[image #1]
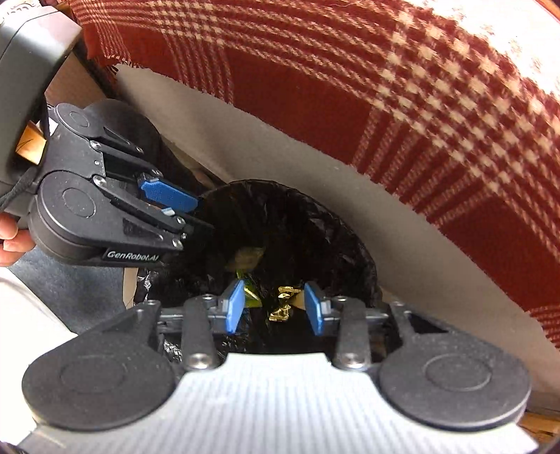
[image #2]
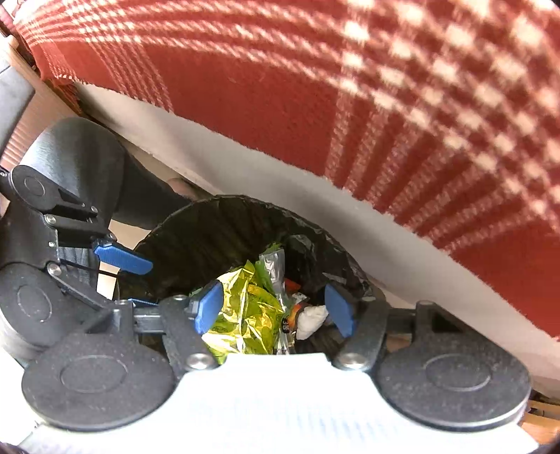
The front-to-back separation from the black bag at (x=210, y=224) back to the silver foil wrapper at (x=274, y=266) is 5.1 cm.
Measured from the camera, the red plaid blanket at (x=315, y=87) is 8.7 cm away.
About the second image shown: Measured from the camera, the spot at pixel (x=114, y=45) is 12.1 cm away.
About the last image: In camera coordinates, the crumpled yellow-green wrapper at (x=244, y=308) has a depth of 34.0 cm.
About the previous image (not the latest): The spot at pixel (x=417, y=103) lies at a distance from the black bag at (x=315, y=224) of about 22.6 cm.
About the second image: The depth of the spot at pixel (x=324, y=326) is 36.1 cm.
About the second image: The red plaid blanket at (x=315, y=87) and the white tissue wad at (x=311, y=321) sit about 33.5 cm from each other.
